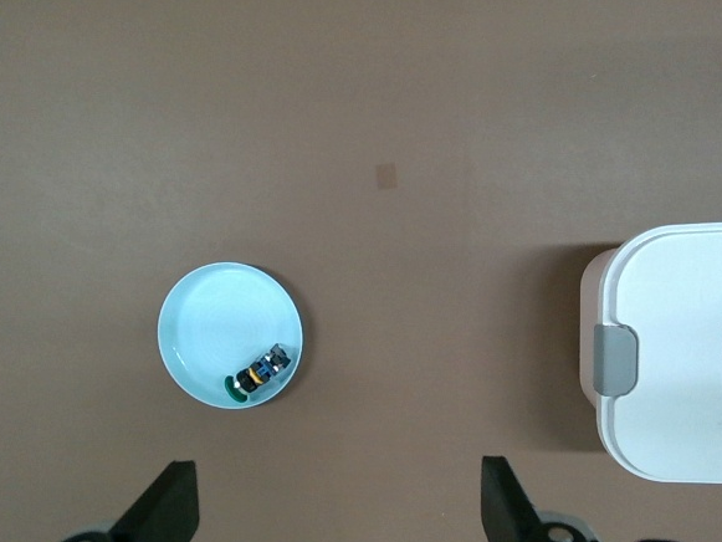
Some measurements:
(1) The spot at (x=343, y=310) closer than 110 cm to the lens? (Y/N)
Solution: Y
(2) What's the camera's distance to the white box @ (x=692, y=354)? Tell me briefly.
Solution: Its depth is about 41.5 cm.
(3) Guess how far the spot at (x=298, y=353) is from the lens. Tell me briefly.
Solution: It's 59.0 cm away.
(4) Compute the depth of the spot at (x=306, y=499) in camera coordinates. Tell me briefly.
Solution: Close to 62.1 cm.
(5) What distance is the spot at (x=24, y=519) from the camera at? Tell me briefly.
Solution: 66.4 cm from the camera.
(6) From this vantage point, how far off is the spot at (x=323, y=32)? Tell me briefly.
Solution: About 58.2 cm from the camera.
